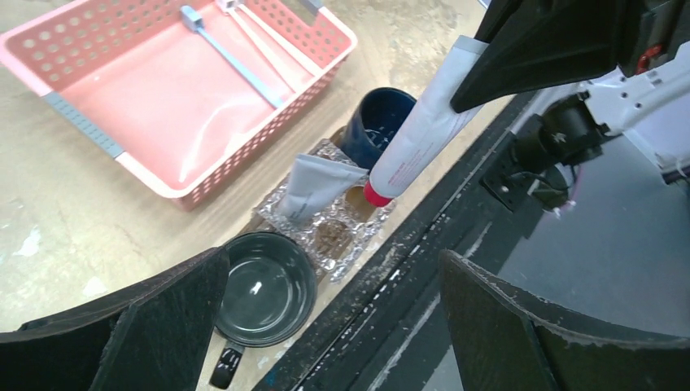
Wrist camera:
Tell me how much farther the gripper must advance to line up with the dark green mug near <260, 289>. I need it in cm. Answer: 8.5
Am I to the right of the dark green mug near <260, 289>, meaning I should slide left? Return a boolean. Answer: True
